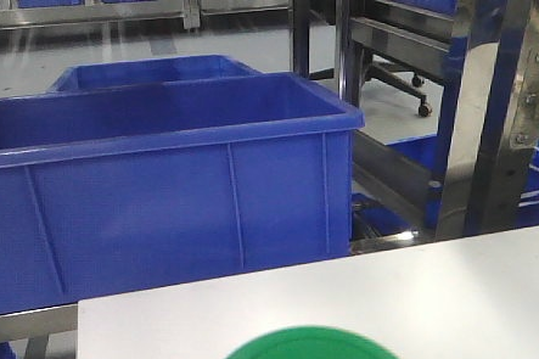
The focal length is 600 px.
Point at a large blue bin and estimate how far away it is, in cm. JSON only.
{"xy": [102, 76], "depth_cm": 123.2}
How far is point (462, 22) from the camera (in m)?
0.609
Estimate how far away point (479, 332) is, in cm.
53.7
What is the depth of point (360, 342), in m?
0.102
